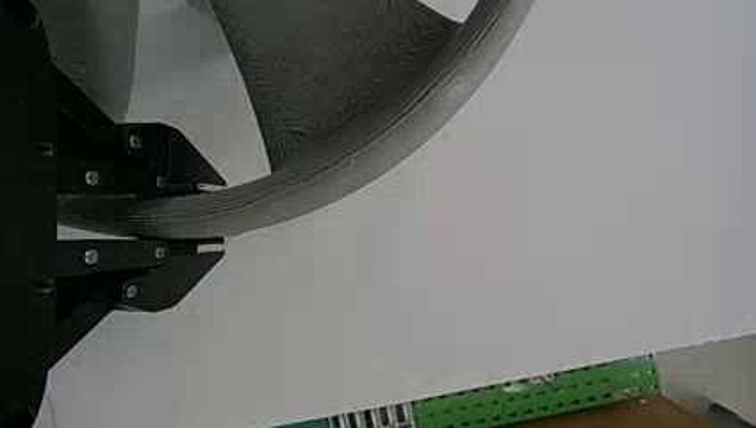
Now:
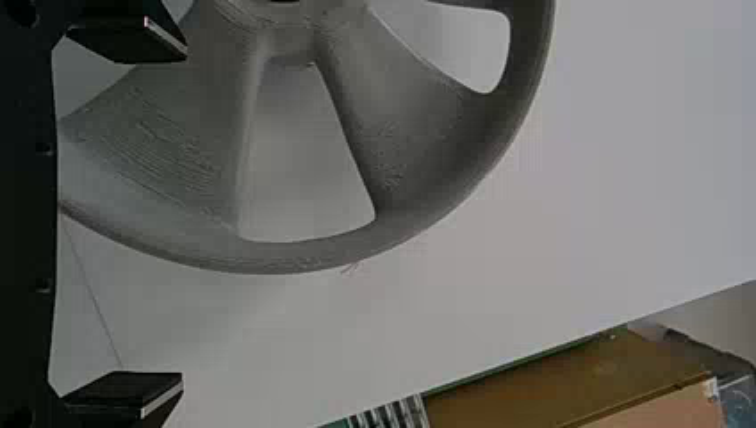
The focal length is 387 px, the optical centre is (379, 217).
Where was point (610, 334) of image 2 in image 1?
[640, 397]
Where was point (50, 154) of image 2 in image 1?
on the gripper
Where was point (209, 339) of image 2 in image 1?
[126, 317]
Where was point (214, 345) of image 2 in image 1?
[131, 324]
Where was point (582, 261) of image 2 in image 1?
[558, 278]
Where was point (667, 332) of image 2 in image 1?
[712, 406]
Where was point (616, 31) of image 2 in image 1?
[609, 17]
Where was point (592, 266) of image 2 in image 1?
[571, 286]
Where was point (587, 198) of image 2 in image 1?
[568, 205]
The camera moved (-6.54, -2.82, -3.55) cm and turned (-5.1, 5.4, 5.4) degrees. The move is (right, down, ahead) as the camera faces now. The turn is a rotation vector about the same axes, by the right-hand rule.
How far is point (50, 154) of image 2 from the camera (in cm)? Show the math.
Same point in image 1: it moves with the camera, so can't triangulate
Estimated depth ≈ 7.6 cm
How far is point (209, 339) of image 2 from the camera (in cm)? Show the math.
Same point in image 1: (126, 317)
Lens distortion: small
With the camera's turn undone = (126, 317) rotated by (5.1, -5.4, -5.4) degrees = (87, 312)
Shift in x = 87 − 209 = -122 px
Pixels from centre = 87 − 379 = -292 px
Depth = (focal length × move right − pixels from centre × move ahead) ÷ shift = (387 × (-6.54) − (-292) × (-3.55)) ÷ (-122) = (-2530.98 − 1036.6) ÷ (-122) = -3567.58 ÷ (-122) = 29.2 cm
